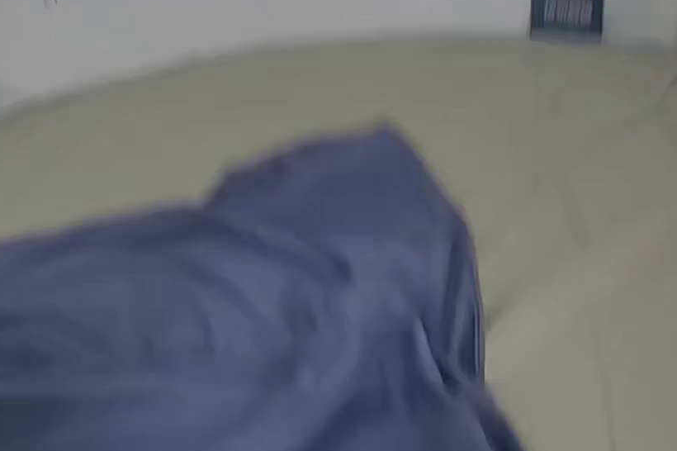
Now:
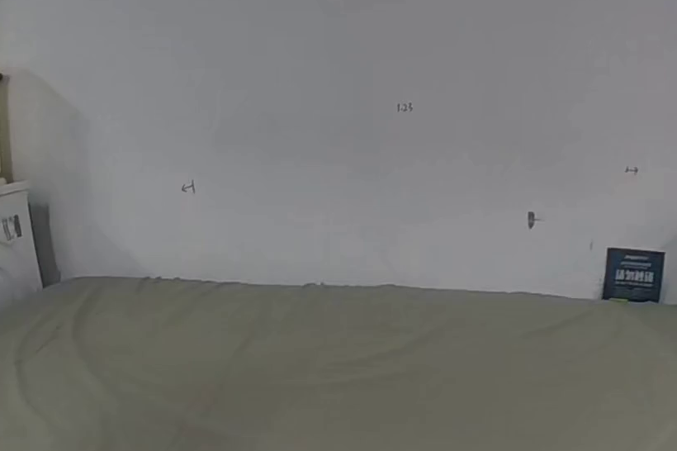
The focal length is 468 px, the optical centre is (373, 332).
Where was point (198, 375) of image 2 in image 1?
[26, 174]
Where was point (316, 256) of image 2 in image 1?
[191, 29]
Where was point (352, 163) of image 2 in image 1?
out of view
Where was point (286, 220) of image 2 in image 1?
[152, 0]
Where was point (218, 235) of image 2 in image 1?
[88, 36]
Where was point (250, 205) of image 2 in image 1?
out of view
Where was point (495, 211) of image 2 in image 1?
out of view
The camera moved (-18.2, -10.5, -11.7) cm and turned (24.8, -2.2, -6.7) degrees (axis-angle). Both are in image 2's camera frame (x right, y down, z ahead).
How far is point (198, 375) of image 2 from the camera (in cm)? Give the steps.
In image 1: (26, 174)
Lens distortion: too large to triangulate
Depth by eye ≈ 73.1 cm
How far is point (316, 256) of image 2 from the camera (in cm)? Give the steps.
In image 1: (191, 29)
Lens distortion: too large to triangulate
Depth by eye ≈ 130.9 cm
